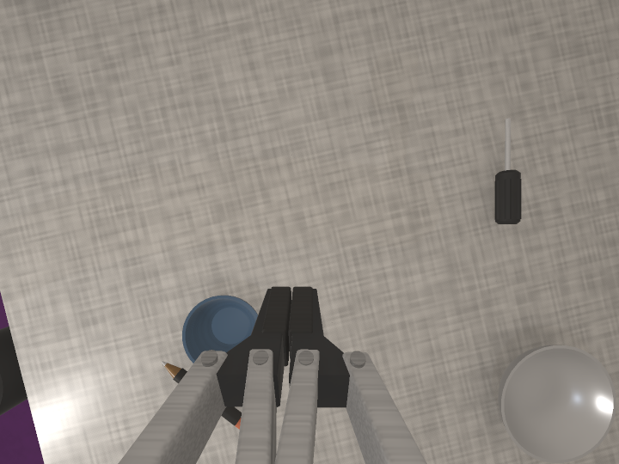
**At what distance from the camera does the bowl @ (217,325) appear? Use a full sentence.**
Measured from the camera, the bowl @ (217,325) is 28.1 cm away.

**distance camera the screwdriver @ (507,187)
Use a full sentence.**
The screwdriver @ (507,187) lies at roughly 27.2 cm from the camera.

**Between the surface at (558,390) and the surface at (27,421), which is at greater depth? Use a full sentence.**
Looking at the surface at (558,390) and the surface at (27,421), the one further back is the surface at (27,421).

